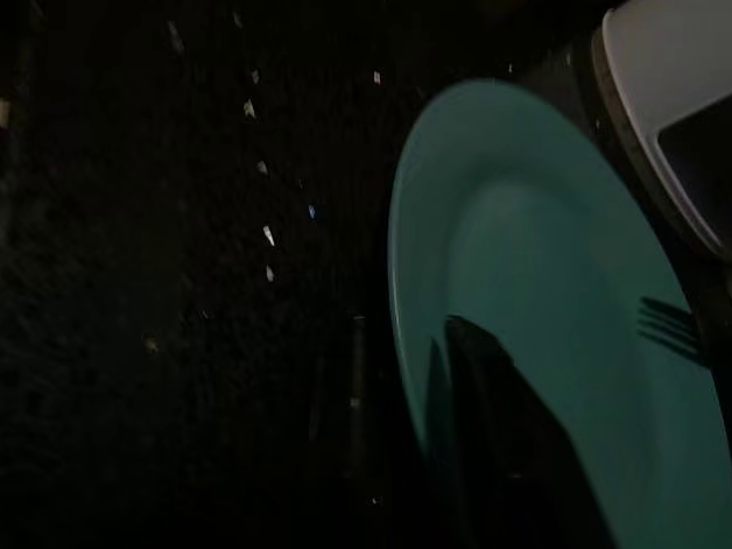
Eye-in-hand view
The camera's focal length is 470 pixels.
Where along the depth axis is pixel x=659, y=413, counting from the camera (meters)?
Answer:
approximately 0.188 m
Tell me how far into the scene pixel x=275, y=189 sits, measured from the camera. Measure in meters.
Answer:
approximately 0.127 m
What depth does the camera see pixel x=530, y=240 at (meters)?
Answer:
approximately 0.174 m
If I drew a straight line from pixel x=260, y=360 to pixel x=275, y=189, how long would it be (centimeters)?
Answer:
approximately 4.7 cm
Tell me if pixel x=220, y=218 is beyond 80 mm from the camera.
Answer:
yes
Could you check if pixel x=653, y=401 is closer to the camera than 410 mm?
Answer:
yes
